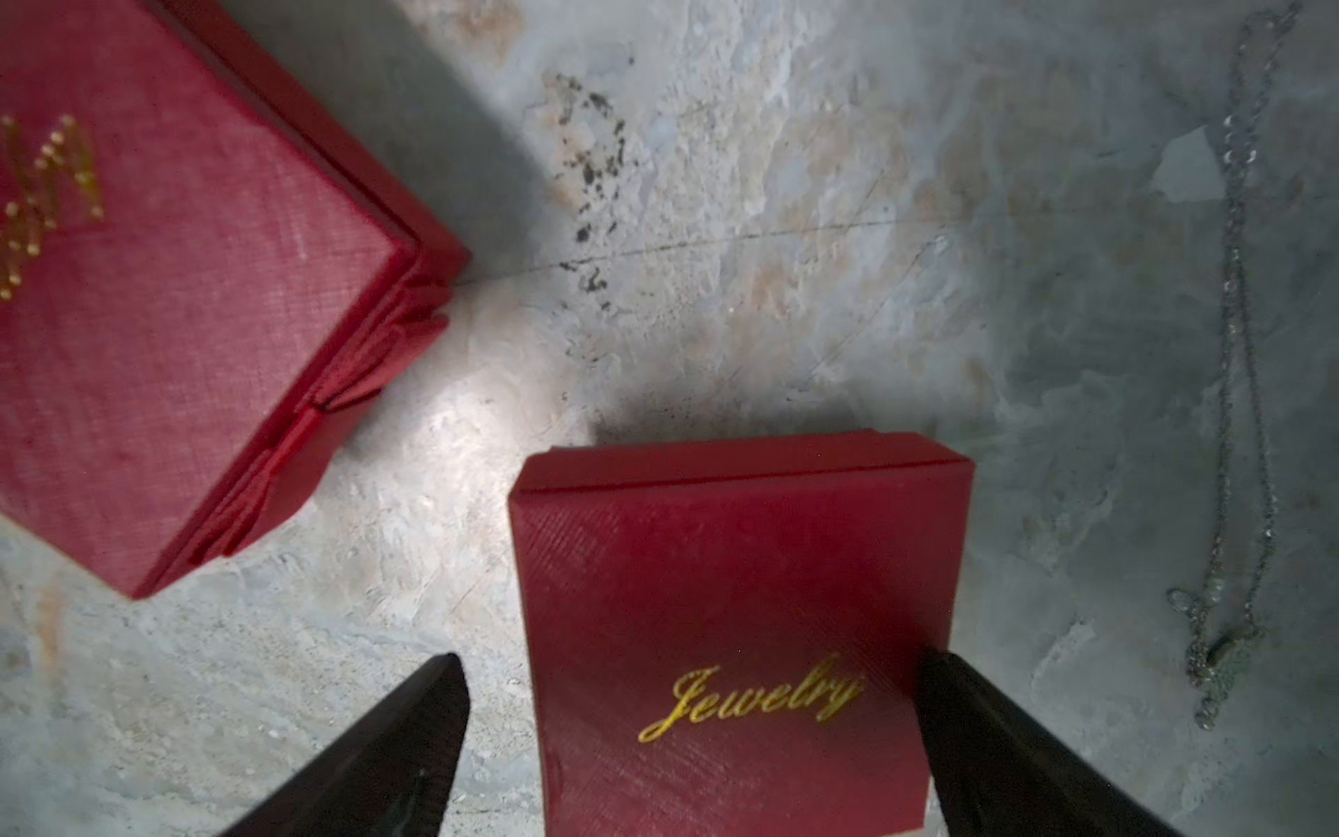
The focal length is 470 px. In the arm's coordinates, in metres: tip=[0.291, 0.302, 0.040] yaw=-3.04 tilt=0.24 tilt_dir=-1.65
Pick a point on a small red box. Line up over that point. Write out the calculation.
Small red box: pixel (731, 616)
Spot straight below the gripper: (684, 682)
Error right in the picture ≈ 0.009 m
Error up in the picture ≈ 0.017 m
Picture right, in the arm's axes = (cos(yaw), sin(yaw)) = (cos(-3.04), sin(-3.04)) = (-0.995, -0.101)
Picture up, in the arm's axes = (-sin(yaw), cos(yaw)) = (0.101, -0.995)
Move = error right × picture right + error up × picture up = 0.009 × (-0.995, -0.101) + 0.017 × (0.101, -0.995) = (-0.007, -0.018) m
New position = tip + move = (0.291, 0.302) + (-0.007, -0.018) = (0.284, 0.284) m
Distance to move = √((-0.007)² + (-0.018)²) = 0.019 m
Lined up before the move (within 0.02 m)? 0.019 < 0.02, so yes
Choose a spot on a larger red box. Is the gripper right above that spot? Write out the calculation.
Larger red box: pixel (166, 290)
Spot straight below the gripper: (684, 682)
Error right in the picture ≈ -0.080 m
Error up in the picture ≈ 0.071 m
Picture right, in the arm's axes = (cos(yaw), sin(yaw)) = (cos(-3.04), sin(-3.04)) = (-0.995, -0.101)
Picture up, in the arm's axes = (-sin(yaw), cos(yaw)) = (0.101, -0.995)
Move = error right × picture right + error up × picture up = -0.080 × (-0.995, -0.101) + 0.071 × (0.101, -0.995) = (0.087, -0.063) m
New position = tip + move = (0.291, 0.302) + (0.087, -0.063) = (0.378, 0.239) m
Distance to move = √(0.087² + (-0.063)²) = 0.107 m
Lined up (within 0.02 m)? 0.107 ≥ 0.02, so no
